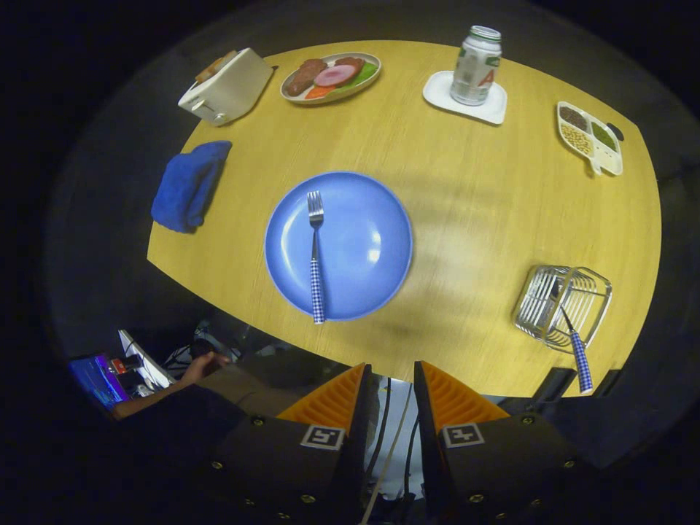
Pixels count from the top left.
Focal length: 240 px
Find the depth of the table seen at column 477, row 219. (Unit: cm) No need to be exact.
27 centimeters
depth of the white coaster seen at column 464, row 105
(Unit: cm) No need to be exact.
26 centimeters
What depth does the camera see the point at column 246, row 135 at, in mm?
378 millimeters
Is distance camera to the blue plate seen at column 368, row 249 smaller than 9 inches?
No
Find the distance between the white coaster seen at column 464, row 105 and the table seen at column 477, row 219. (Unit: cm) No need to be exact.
23 centimeters
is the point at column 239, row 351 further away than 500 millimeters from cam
Yes
